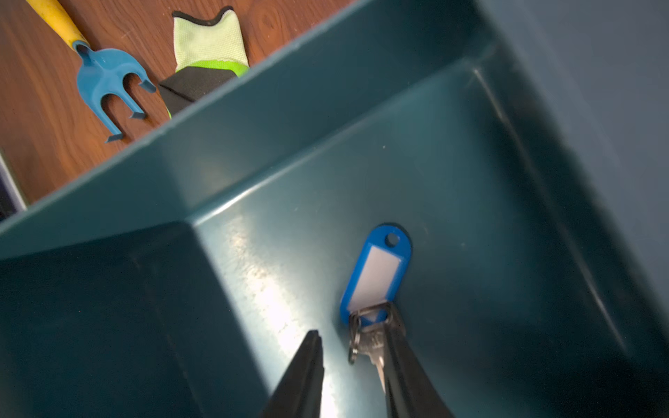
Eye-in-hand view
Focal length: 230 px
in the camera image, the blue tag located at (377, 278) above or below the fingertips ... Above.
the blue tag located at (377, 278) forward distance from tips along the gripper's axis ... 2.3 centimeters.
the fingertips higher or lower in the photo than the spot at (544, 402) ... Higher.
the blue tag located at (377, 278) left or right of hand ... Right.
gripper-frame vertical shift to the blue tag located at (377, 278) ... Up by 1.1 centimeters.
